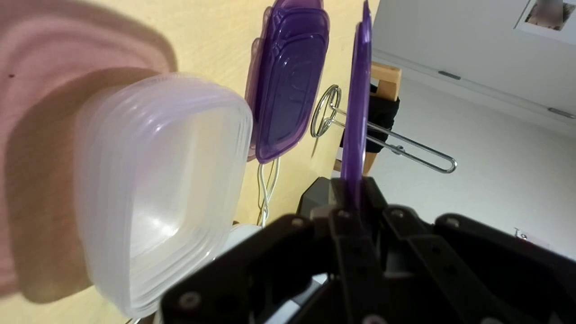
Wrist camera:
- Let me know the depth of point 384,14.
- 208.8 centimeters
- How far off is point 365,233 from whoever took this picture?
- 11.4 centimeters
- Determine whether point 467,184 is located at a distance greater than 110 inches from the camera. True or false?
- False
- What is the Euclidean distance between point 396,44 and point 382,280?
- 232.0 centimeters
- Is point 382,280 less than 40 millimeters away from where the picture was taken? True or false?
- False
